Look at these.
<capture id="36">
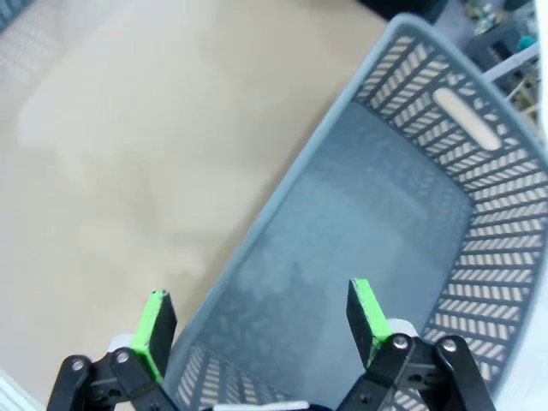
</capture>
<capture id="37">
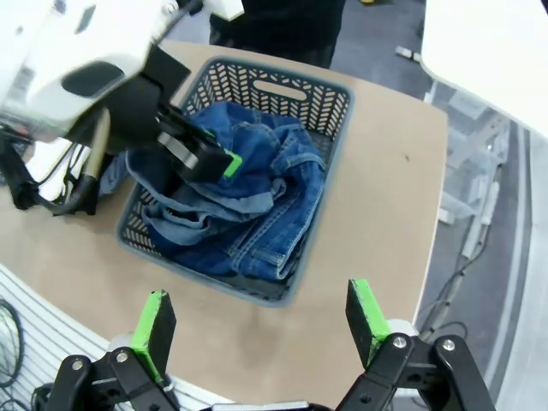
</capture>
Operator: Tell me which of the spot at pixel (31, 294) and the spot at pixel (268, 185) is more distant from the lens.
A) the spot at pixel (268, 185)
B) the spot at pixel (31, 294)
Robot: B
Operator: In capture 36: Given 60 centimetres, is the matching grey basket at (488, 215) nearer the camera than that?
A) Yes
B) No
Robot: A
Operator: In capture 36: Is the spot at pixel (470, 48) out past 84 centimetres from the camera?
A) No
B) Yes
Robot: B
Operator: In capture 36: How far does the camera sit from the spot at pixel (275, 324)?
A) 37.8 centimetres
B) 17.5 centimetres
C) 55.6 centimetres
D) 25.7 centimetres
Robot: D
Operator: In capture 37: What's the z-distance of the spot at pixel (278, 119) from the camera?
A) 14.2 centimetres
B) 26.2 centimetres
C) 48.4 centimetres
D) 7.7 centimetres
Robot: C
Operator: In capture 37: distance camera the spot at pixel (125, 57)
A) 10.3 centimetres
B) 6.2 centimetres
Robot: A
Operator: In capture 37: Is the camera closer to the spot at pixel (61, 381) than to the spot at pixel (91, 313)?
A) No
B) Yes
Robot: B
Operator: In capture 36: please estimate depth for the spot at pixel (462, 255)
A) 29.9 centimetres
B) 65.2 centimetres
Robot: A
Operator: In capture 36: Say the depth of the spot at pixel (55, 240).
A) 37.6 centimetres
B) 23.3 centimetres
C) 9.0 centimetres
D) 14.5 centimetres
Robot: B
